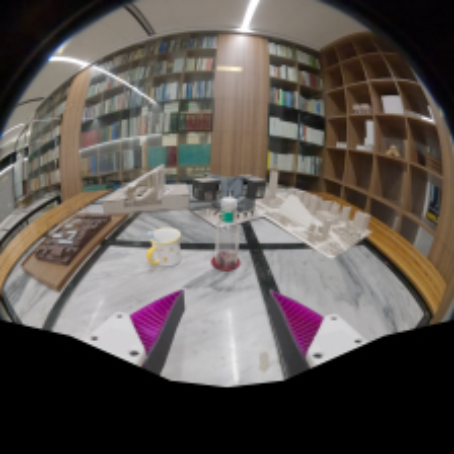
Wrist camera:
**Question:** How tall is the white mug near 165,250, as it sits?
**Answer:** Roughly 89 mm.

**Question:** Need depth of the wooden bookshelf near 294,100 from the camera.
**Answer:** Roughly 1926 mm.

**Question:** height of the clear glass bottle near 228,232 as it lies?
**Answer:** Roughly 202 mm.

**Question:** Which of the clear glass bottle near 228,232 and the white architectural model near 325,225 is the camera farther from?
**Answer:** The white architectural model.

